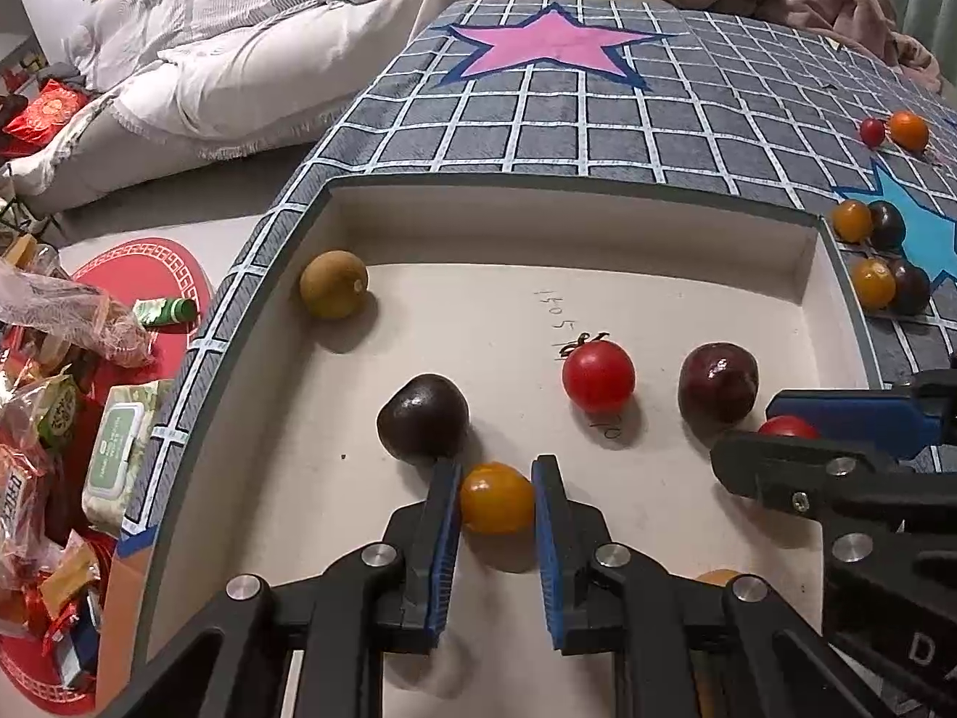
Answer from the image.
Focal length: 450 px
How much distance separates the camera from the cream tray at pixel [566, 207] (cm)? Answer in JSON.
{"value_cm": 16.5}
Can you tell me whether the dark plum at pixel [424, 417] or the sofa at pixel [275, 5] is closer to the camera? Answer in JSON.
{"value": "dark plum"}
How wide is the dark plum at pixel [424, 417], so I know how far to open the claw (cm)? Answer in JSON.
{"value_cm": 2.7}
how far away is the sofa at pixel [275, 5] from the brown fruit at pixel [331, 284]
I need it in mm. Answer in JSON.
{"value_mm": 1589}
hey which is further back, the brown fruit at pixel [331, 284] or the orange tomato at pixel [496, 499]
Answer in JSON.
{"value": "brown fruit"}
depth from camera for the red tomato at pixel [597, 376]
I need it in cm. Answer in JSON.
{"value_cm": 12.8}
